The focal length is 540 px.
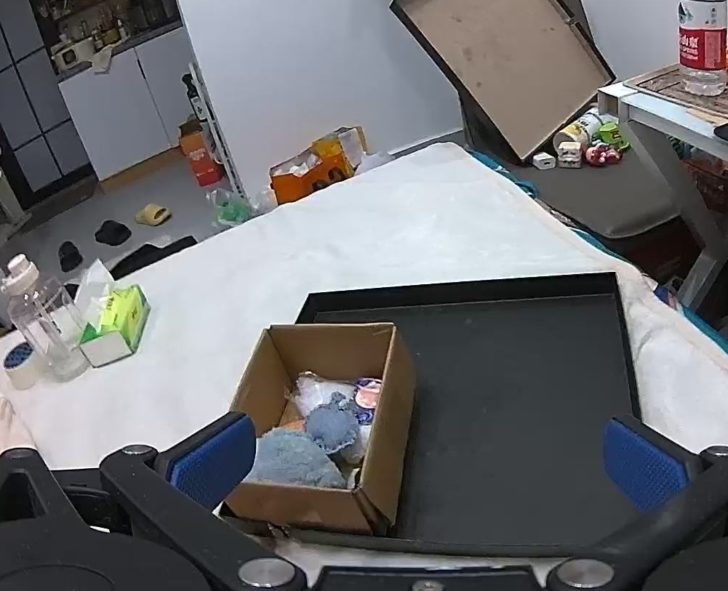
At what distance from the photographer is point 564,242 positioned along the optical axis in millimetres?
732

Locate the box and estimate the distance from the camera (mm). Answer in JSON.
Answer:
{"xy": [384, 396], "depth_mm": 493}

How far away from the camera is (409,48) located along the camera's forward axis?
6.047ft

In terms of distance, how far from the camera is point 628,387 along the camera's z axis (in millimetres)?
519

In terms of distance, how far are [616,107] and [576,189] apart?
12.53 inches

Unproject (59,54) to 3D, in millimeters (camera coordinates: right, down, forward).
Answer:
(-1697, -1281, 2402)

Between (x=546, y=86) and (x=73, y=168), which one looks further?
(x=73, y=168)

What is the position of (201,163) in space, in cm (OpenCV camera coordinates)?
(-76.6, -60.6, 239.1)

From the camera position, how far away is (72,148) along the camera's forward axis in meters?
3.024

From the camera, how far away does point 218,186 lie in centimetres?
237.7

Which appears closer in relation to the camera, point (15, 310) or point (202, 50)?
point (15, 310)

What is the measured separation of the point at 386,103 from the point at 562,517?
1.739 metres

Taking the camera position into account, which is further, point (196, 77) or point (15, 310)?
point (196, 77)

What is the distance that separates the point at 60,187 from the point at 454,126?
260.4 cm

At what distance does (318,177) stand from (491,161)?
83.6 centimetres

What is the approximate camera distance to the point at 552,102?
1.022 m

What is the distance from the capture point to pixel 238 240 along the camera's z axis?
1.013 metres

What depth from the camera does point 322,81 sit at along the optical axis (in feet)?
5.912
